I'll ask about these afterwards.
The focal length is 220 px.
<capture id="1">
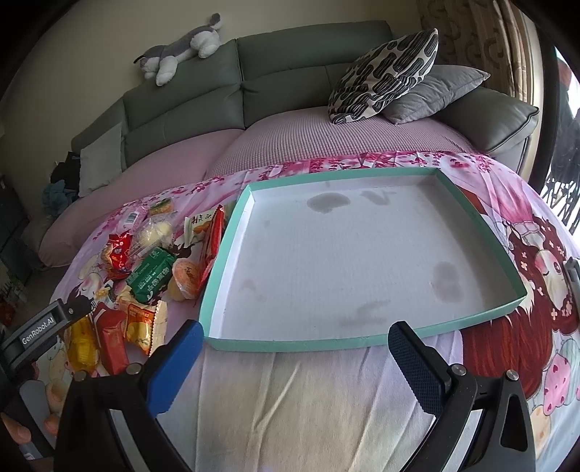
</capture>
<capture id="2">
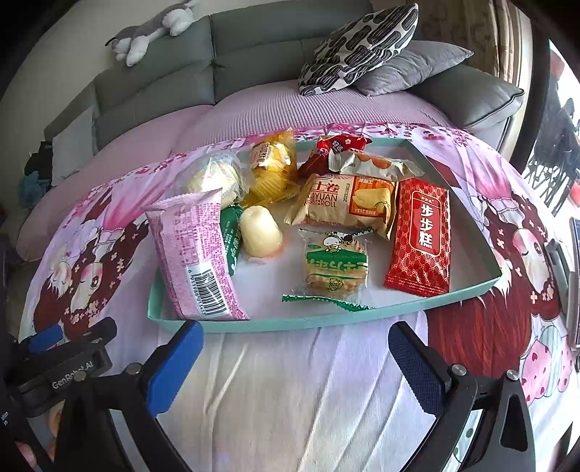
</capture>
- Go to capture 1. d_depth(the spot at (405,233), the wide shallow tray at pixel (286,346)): 7.2 cm
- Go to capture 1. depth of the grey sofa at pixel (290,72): 74.0 cm
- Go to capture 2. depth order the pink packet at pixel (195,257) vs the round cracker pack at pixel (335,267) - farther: the round cracker pack
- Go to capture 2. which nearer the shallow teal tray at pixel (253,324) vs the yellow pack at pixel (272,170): the shallow teal tray
